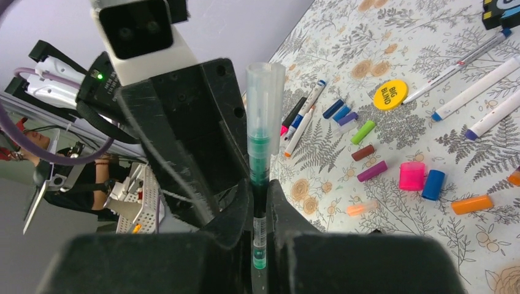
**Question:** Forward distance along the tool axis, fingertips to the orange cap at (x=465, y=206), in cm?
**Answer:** 3.9

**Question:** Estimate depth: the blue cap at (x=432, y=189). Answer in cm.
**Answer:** 27.9

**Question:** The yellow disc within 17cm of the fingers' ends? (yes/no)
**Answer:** No

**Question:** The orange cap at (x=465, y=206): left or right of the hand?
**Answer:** right

